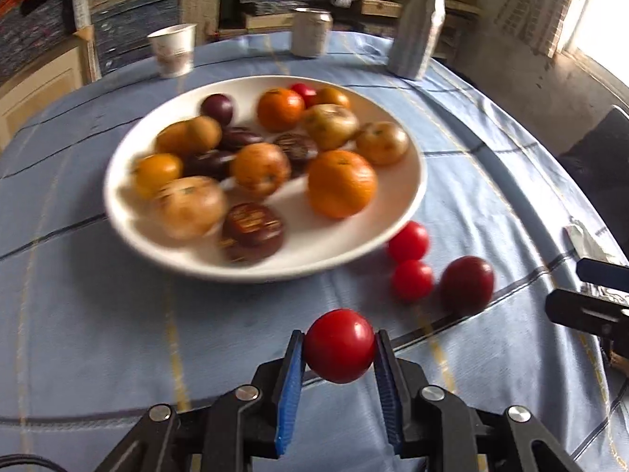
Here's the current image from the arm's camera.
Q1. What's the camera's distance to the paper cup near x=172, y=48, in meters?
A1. 0.281

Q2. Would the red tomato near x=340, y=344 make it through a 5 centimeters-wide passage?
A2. yes

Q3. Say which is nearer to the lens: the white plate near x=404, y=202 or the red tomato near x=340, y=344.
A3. red tomato

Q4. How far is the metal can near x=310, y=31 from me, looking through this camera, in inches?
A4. 13.6

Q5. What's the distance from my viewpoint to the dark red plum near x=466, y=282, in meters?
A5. 0.167

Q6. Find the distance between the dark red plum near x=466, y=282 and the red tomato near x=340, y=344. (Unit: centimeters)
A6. 10.1

